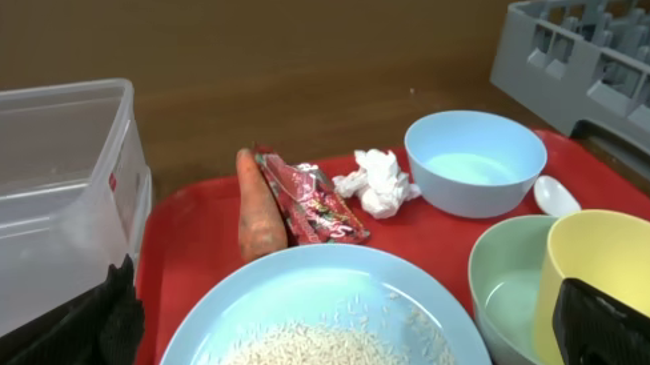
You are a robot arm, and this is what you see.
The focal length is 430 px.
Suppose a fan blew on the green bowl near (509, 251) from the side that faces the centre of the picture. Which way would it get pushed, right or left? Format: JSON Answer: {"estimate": "right"}
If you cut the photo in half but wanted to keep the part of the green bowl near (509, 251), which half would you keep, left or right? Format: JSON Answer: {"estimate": "right"}
